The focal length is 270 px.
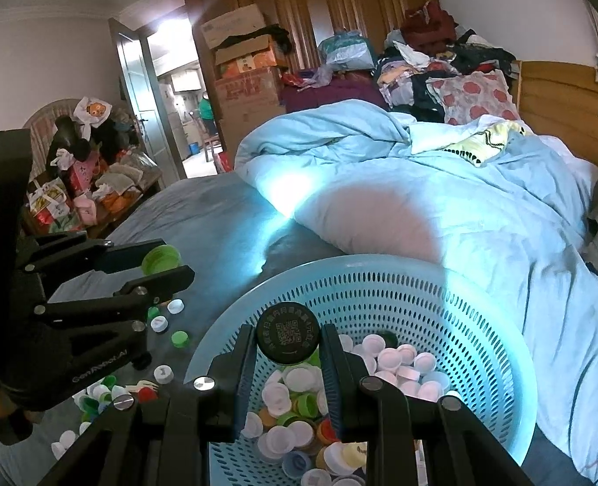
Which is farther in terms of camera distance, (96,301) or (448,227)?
(448,227)

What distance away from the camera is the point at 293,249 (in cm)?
60.9

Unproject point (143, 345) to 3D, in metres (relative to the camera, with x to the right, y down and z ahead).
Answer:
(-0.075, 0.049, 0.108)

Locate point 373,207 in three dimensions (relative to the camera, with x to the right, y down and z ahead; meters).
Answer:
(0.150, -0.073, 0.528)

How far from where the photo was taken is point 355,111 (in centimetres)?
82.8

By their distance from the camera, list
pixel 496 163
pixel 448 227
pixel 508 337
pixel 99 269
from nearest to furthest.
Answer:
pixel 99 269 < pixel 508 337 < pixel 448 227 < pixel 496 163

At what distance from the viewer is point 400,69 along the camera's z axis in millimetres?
1284

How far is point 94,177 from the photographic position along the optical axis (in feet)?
4.761

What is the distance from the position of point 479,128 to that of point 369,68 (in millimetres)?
985

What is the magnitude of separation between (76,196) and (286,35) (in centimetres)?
177.4

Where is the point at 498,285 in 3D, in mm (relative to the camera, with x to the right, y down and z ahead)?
(274, 51, 291)

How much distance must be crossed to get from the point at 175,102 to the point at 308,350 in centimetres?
552.3

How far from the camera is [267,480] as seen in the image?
0.623ft

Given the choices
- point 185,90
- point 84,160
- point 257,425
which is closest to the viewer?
point 257,425

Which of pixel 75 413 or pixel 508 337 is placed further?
pixel 75 413

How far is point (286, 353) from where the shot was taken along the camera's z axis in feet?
0.352

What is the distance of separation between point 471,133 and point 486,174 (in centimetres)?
21.4

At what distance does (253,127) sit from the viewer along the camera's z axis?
1.552 m

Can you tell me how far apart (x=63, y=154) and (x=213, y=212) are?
1.402m

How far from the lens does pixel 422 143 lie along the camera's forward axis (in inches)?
32.54

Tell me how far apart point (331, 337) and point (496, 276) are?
13.05 inches

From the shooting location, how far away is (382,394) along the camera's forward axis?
6.8 cm

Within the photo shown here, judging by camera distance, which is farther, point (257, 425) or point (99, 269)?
point (257, 425)
